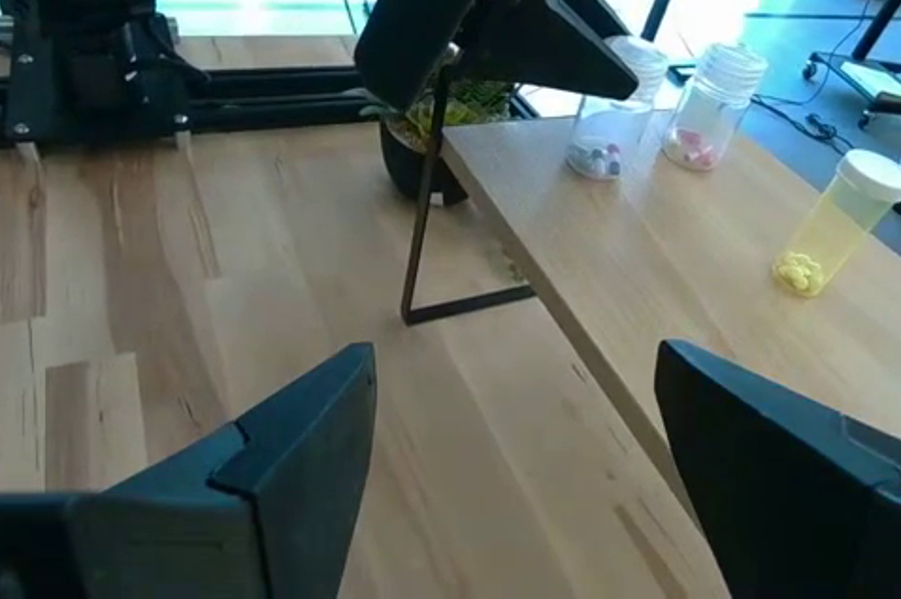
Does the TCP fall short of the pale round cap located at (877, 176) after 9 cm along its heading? yes
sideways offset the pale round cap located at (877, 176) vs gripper The left-right offset of the pale round cap located at (877, 176) with respect to the end effector is 0.14 m right.
